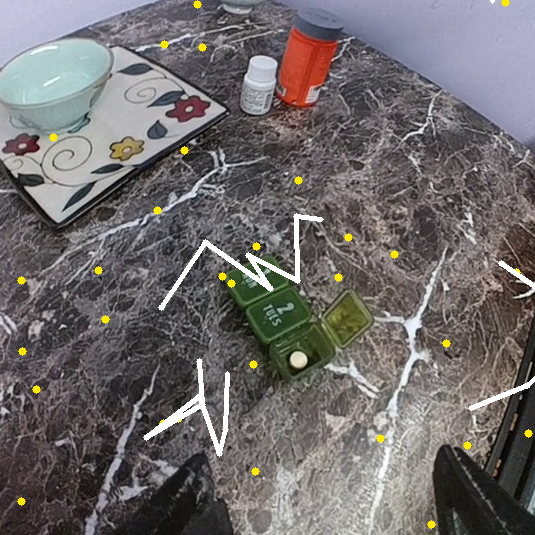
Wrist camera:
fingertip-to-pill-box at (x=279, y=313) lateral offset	left by 30 mm
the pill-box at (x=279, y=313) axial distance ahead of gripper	156 mm
